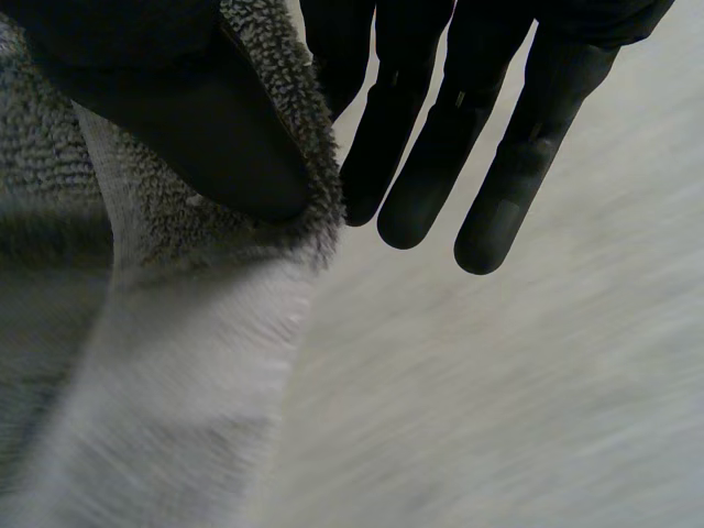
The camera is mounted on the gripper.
Compute the depth of the point at column 682, row 73 in camera coordinates.
I'd say 20.8 inches.

What distance is the point at column 600, row 367 from the camera at?
22.1 inches or so.

For this image, is the point at column 625, row 78 less than 50 inches away from the camera? Yes or no?
Yes

Checking: how far is the point at column 315, row 377 from my camera right now?
Maybe 22.3 inches.

What's the length of the vector from the point at column 315, row 377 to the point at column 341, row 139?
Around 12.1 inches.

For this image, determine the depth of the point at column 551, row 438.
It's 22.5 inches away.

